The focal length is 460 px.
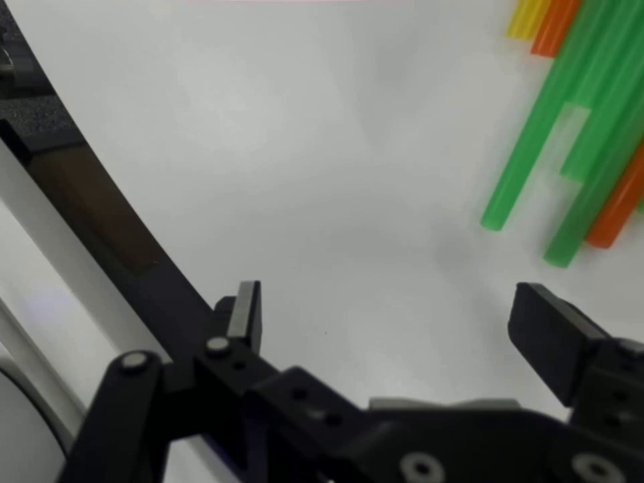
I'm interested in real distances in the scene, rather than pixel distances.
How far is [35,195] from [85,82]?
0.084 meters

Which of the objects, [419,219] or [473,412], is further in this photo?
[419,219]

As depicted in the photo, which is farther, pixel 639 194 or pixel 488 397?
pixel 488 397

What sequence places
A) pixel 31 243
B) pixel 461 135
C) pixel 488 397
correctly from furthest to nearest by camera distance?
pixel 31 243
pixel 488 397
pixel 461 135

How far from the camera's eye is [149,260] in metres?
0.281

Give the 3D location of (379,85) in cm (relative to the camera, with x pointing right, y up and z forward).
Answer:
(2.1, 5.8, 17.3)

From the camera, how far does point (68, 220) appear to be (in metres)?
0.292

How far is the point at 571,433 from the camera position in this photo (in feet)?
0.252

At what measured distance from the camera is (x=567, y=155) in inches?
6.18

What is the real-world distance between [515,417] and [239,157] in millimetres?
160

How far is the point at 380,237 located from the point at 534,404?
3.63 inches

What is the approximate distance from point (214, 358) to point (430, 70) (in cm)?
12.2

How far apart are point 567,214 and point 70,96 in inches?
9.56

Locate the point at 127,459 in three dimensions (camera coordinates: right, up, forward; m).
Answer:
(-0.033, -0.037, 0.075)

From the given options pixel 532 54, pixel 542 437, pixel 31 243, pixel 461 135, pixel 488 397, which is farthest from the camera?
pixel 31 243

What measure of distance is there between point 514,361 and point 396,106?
0.112m

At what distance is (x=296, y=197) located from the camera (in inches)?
8.05

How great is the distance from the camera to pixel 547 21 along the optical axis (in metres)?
0.143

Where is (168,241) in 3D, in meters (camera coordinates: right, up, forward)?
(-0.085, 0.000, 0.248)

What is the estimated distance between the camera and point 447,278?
0.621 feet

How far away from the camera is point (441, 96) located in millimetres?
165

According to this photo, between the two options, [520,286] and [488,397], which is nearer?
[520,286]

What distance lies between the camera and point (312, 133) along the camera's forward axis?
191 mm
